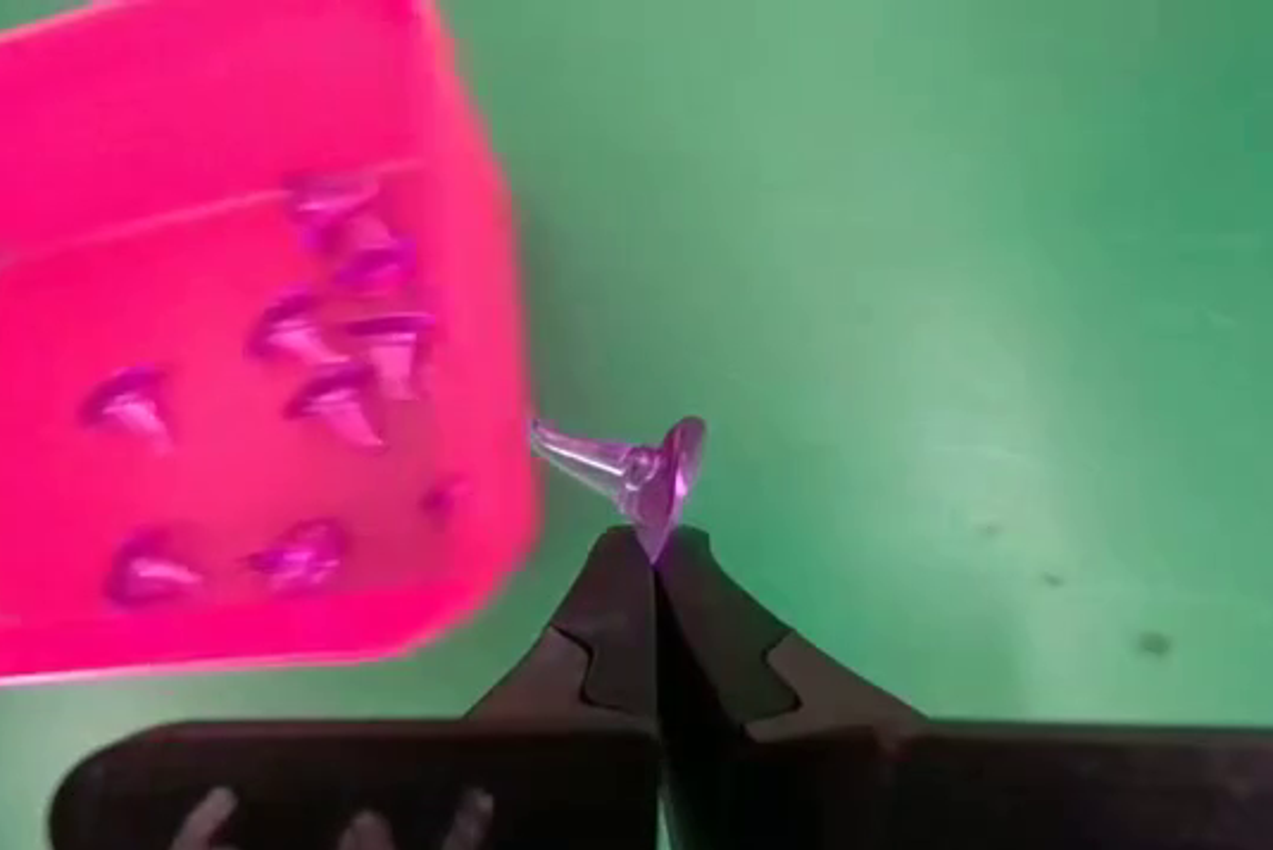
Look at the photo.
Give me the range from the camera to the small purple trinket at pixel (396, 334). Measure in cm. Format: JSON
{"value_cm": 20.7}
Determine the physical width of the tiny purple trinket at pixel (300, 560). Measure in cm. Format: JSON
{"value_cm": 1.7}
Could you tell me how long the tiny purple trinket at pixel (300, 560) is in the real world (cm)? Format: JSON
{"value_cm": 2.5}
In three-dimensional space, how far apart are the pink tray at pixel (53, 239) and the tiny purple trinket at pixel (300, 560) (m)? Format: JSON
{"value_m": 0.131}
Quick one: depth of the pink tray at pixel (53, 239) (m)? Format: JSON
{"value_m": 0.235}
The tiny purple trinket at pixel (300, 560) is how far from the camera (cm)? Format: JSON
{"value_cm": 20.4}
